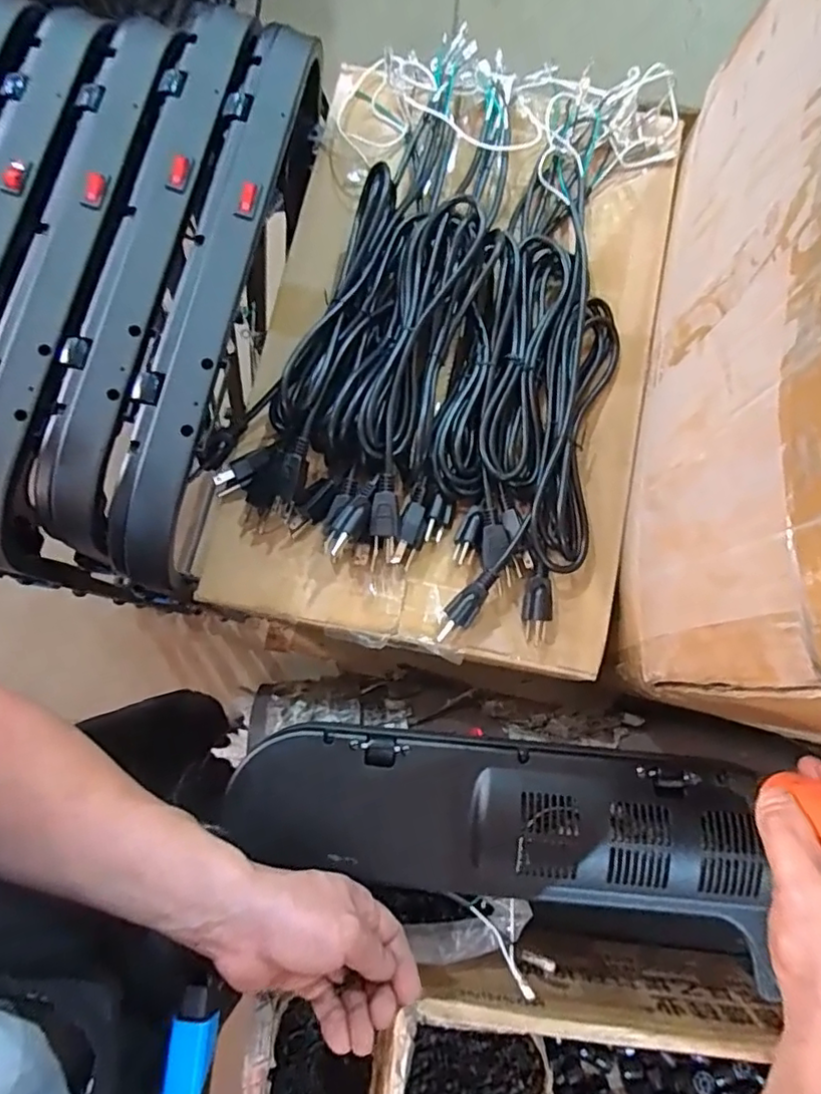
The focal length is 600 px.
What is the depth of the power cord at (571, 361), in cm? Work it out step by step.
Opposite edges: (557, 103), (550, 619)
Real size ~ 43.1 cm
Apparent size = sqrt((557 - 550)**2 + (619 - 103)**2) = 516 px
Depth = focal length * real size / apparent size = 600 * 43.1 / 516 = 50.1 cm
